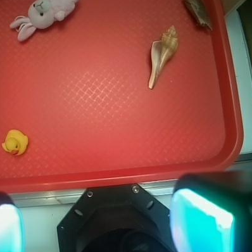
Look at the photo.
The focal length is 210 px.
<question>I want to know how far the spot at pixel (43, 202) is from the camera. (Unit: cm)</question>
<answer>27.9</answer>
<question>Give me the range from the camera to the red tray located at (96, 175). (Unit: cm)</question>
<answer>28.2</answer>
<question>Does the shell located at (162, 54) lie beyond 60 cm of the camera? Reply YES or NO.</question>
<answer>NO</answer>
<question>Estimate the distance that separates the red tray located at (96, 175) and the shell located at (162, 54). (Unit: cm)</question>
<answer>19.6</answer>
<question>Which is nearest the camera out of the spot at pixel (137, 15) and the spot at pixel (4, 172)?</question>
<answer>spot at pixel (4, 172)</answer>
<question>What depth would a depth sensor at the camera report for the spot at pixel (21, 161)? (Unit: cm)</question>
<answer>27.6</answer>
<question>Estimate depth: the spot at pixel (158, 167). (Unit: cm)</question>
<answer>30.1</answer>
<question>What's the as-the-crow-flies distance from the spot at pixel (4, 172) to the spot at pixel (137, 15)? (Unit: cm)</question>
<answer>30.1</answer>
